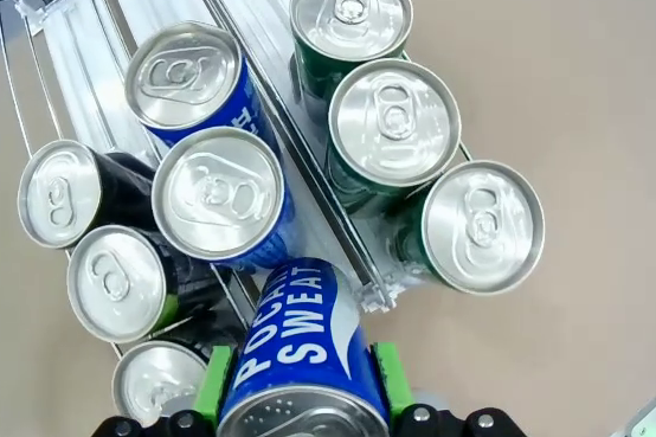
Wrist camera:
From the image, the width of the blue beverage can seen at (222, 195) is estimated at 2 inches.
The camera's distance to the dark can seen at (74, 192) comes out to 7 inches.
From the lens, the blue beverage can seen at (222, 195) is about 6 inches away.
